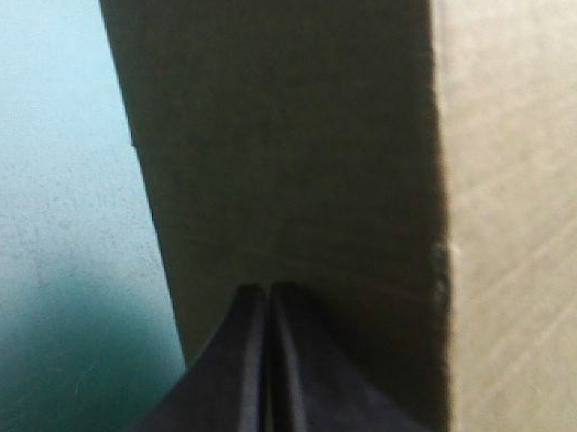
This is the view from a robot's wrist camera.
Report the depth value at the surface at <478, 122>.
=> About 0.085m
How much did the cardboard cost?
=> The photo can't show what the cardboard cost.
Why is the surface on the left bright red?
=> The surface on the left isn't red; it is blue-green.
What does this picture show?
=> It is a close-up of brown cardboard, with one side in shadow and another brightly lit, against a blue-green surface, with dark blurry gripper tips at the bottom.
Which lies at a shorter distance from the camera: the surface at <238, 381> or the shadowed board at <291, 141>?
=> The surface at <238, 381>
